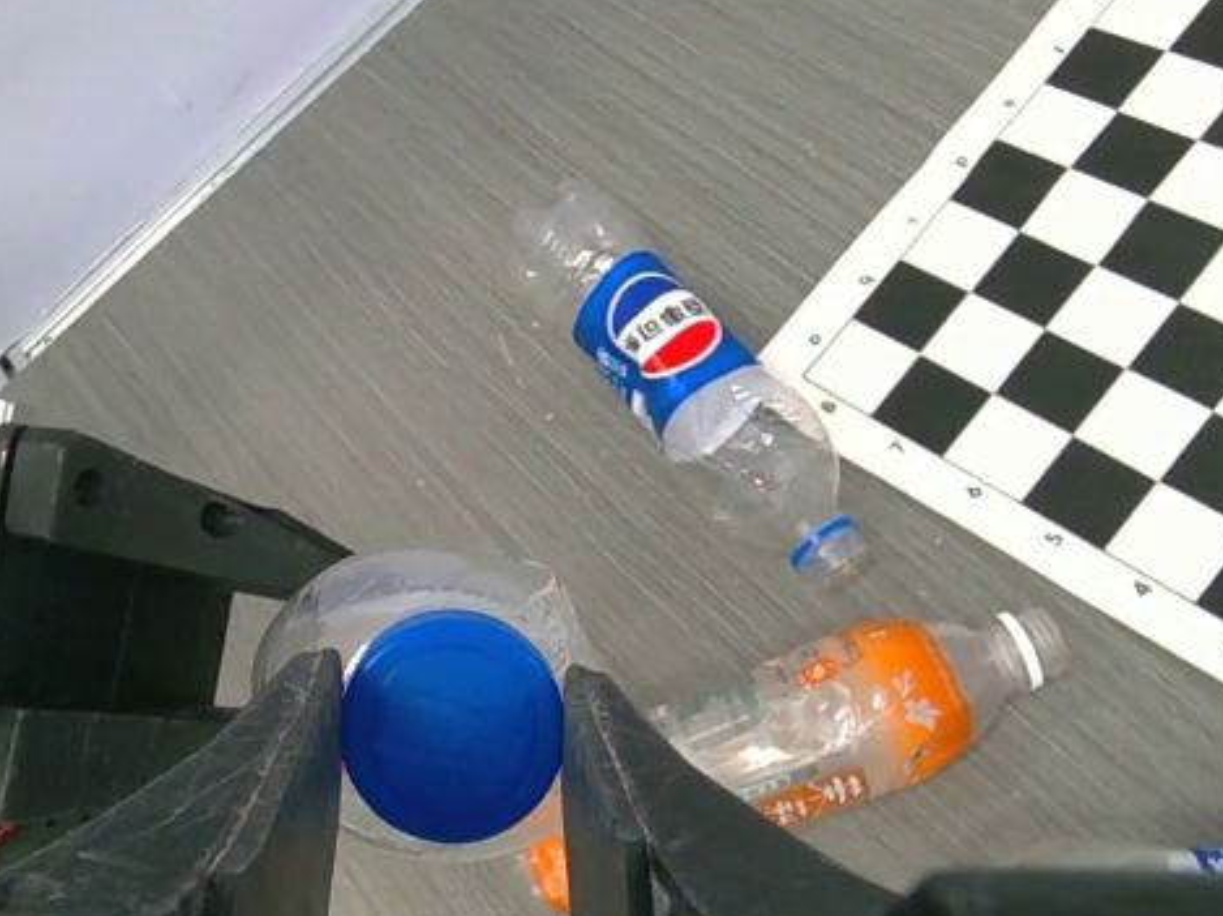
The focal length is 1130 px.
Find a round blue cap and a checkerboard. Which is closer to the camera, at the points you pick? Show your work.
Round blue cap: pixel (455, 713), depth ≈ 14.2 cm
Checkerboard: pixel (1185, 335), depth ≈ 46.6 cm
Compare the depths: 14.2 < 46.6
Closer: round blue cap
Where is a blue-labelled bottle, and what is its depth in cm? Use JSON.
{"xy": [447, 627], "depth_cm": 14.3}
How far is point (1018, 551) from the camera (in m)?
0.459
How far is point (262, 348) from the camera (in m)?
0.646
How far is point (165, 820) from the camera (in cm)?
9.1
